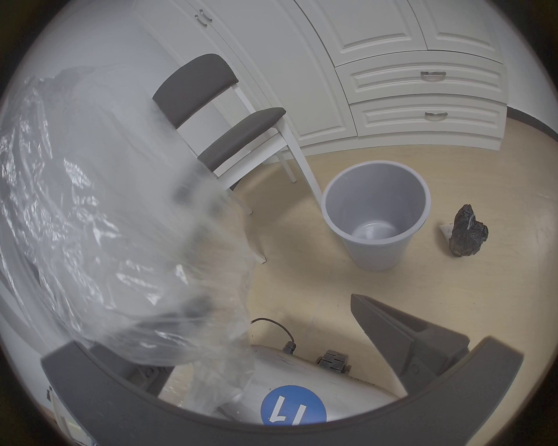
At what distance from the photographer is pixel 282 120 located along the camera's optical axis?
1.068 feet

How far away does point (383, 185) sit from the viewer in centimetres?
34.5

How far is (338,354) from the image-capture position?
0.265 m

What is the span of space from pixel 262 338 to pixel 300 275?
26.5 cm

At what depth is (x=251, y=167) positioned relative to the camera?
1.232 ft

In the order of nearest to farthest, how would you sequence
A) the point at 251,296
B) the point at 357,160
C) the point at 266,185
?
the point at 251,296, the point at 357,160, the point at 266,185

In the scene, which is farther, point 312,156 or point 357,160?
point 312,156

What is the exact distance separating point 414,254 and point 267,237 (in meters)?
0.589

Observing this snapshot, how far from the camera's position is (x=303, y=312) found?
43.7cm

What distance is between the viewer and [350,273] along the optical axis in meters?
0.431

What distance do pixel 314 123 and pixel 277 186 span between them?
42.9cm

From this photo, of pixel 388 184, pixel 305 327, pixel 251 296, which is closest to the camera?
pixel 388 184

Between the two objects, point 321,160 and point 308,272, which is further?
point 321,160

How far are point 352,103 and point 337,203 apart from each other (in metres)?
0.555

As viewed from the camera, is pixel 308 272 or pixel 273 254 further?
pixel 273 254

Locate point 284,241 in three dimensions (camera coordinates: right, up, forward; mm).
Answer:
(23, -76, 649)

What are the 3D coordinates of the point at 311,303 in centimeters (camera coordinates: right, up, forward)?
(10.2, -25.6, 44.1)

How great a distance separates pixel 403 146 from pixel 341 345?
0.892 metres

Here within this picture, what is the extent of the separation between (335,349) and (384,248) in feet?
1.038

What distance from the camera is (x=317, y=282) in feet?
1.555

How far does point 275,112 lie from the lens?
0.298 metres

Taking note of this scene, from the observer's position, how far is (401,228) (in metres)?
0.377

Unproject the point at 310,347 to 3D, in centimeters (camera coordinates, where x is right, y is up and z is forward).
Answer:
(9.1, -36.3, 36.0)
